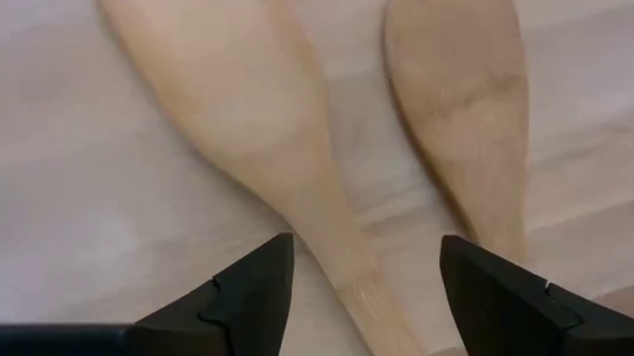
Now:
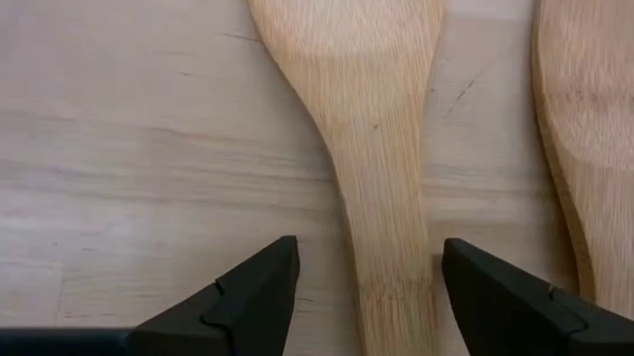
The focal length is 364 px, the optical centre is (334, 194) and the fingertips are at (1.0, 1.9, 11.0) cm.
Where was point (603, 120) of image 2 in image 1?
[451, 125]
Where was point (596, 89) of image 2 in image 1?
[441, 105]
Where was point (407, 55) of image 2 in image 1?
[310, 129]
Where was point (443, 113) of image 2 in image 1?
[349, 158]
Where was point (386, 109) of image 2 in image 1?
[310, 172]
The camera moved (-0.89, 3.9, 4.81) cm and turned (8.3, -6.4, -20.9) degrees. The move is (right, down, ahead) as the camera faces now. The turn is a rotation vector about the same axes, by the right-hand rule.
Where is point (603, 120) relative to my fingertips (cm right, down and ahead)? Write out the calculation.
Match in image 1: (451, 125)
Lens distortion: small
With the camera's turn undone = (451, 125) rotated by (-8.3, 6.4, 20.9) degrees = (504, 231)
Shift in y = 231 - 120 = 111 px
Pixels from centre = 231 - 194 = 37 px
Depth = (focal length * move down - pixels from centre * move ahead) / shift = (364 * 3.9 - 37 * 4.81) / 111 = (1419.6 - 177.97) / 111 = 1241.63 / 111 = 11.2 cm
Right of the camera = (x - centre x) * depth / focal length = (603 - 334) * 11.2 / 364 = 8.3 cm
Down from the camera = (y - centre y) * depth / focal length = (120 - 194) * 11.2 / 364 = -2.3 cm
From the fingertips = (right, down, depth) - fingertips = (8.3, -2.3, 11.2) - (1.0, 1.9, 11.0) = (7.3, -4.2, 0.2) cm
Between the fingers? no
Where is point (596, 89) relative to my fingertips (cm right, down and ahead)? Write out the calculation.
Match in image 1: (441, 105)
Lens distortion: small
With the camera's turn undone = (441, 105) rotated by (-8.3, 6.4, 20.9) degrees = (500, 208)
Shift in y = 208 - 89 = 119 px
Pixels from centre = 208 - 194 = 14 px
Depth = (focal length * move down - pixels from centre * move ahead) / shift = (364 * 3.9 - 14 * 4.81) / 119 = (1419.6 - 67.34) / 119 = 1352.26 / 119 = 11.4 cm
Right of the camera ~ 8.4 cm
Down from the camera ~ -3.3 cm
From the fingertips = (right, down, depth) - fingertips = (8.4, -3.3, 11.4) - (1.0, 1.9, 11.0) = (7.4, -5.2, 0.4) cm
Between the fingers? no
